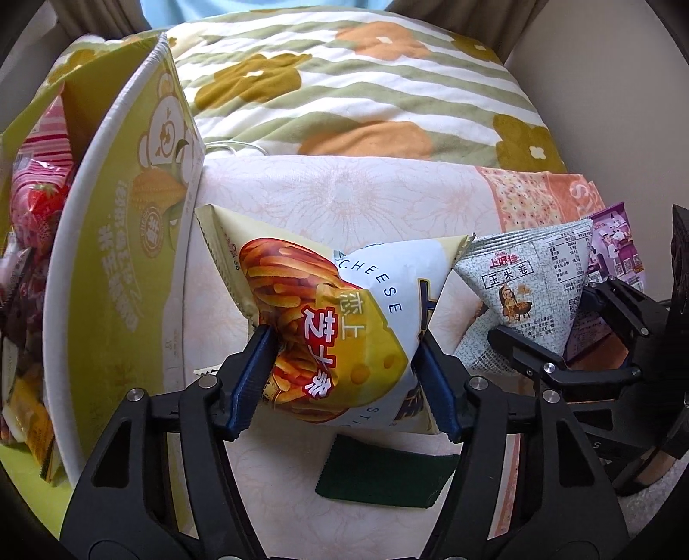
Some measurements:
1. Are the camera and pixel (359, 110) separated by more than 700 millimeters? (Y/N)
N
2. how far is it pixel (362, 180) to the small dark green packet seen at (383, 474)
approximately 223 millimeters
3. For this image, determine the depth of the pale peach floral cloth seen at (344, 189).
approximately 205 millimeters
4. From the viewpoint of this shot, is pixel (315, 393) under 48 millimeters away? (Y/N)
N
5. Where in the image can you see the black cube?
No black cube in view, so I can't say.
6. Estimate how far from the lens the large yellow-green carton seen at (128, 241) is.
approximately 94 millimeters
